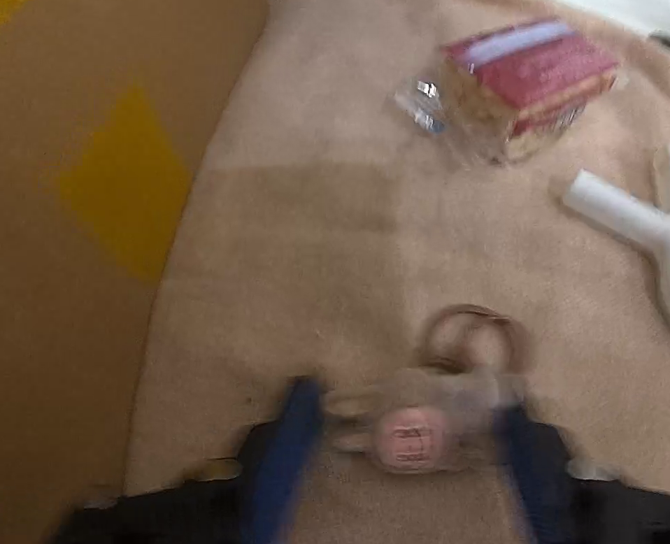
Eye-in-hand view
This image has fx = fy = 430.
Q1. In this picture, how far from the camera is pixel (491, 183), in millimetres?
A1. Looks like 159 millimetres.

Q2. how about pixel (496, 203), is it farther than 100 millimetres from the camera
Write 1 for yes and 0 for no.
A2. 1

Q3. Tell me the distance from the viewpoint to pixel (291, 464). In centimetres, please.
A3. Approximately 8.7 centimetres.

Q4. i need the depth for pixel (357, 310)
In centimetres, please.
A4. Somewhere near 14.5 centimetres.

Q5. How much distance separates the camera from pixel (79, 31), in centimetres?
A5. 9.6 centimetres, roughly.

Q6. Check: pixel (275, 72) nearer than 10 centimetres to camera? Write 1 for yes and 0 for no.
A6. 0

